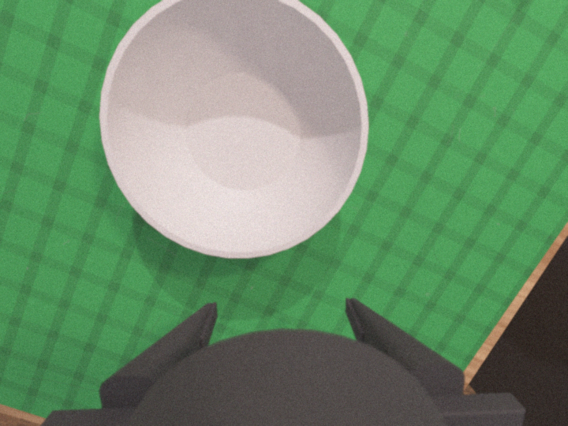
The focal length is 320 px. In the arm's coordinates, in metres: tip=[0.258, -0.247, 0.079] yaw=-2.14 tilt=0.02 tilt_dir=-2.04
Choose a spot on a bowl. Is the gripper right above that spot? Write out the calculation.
Bowl: pixel (233, 123)
Going straight down, the gripper lands at: (278, 261)
Offset right in the image ≈ -0.022 m
Offset up in the image ≈ 0.082 m
Image right, in the arm's axes = (cos(yaw), sin(yaw)) = (cos(-2.14), sin(-2.14)) = (-0.539, -0.842)
Image up, in the arm's axes = (-sin(yaw), cos(yaw)) = (0.842, -0.539)
Move = offset right * image right + offset up * image up = -0.022 * (-0.539, -0.842) + 0.082 * (0.842, -0.539) = (0.081, -0.026) m
New position = tip + move = (0.258, -0.247) + (0.081, -0.026) = (0.339, -0.273) m
Distance to move = sqrt(0.081^2 + (-0.026)^2) = 0.085 m
Lined up (within 0.02 m)? 0.085 >= 0.02, so no
